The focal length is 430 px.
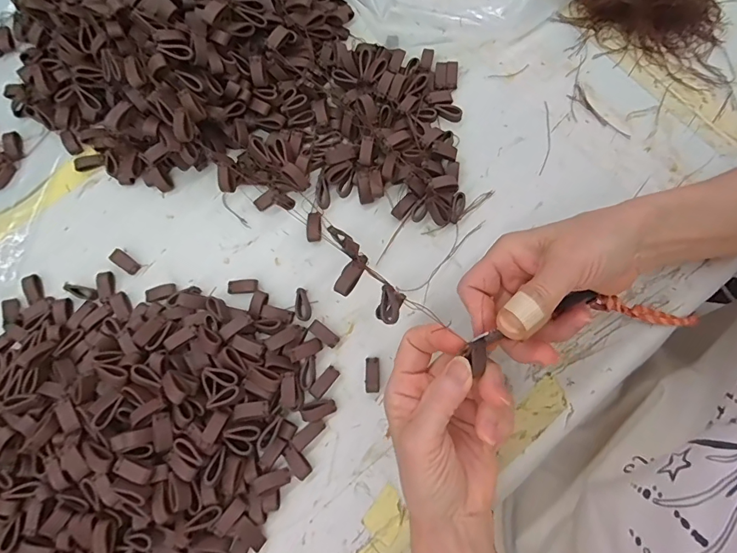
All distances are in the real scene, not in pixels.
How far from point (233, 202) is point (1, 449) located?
0.736 ft

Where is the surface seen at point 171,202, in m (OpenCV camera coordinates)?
(-0.157, -0.062, 0.364)

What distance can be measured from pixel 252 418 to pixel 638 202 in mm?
280

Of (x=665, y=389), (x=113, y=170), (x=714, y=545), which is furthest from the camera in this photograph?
(x=113, y=170)

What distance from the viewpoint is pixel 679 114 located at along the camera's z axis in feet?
1.025

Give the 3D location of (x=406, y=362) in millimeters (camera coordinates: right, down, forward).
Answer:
(24, 50, 261)

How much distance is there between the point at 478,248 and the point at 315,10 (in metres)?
0.245

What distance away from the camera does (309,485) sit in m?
0.309

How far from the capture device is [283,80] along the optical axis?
1.146 ft

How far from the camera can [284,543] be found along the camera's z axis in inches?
12.02

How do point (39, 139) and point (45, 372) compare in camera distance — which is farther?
point (39, 139)

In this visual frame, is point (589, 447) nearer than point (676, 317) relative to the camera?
No

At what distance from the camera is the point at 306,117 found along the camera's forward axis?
1.138ft

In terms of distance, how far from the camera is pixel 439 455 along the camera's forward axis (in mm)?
232

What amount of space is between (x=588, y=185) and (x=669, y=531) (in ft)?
0.734

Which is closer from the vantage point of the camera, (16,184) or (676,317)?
(676,317)

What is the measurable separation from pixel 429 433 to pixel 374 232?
0.518 feet

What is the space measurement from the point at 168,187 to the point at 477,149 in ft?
0.828

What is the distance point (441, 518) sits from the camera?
24.3cm

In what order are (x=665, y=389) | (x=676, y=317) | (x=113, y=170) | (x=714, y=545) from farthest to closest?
1. (x=113, y=170)
2. (x=665, y=389)
3. (x=676, y=317)
4. (x=714, y=545)

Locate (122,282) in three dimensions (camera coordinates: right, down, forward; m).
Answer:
(-0.187, 0.002, 0.356)

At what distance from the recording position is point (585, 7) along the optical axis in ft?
1.069

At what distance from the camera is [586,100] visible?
0.323 meters
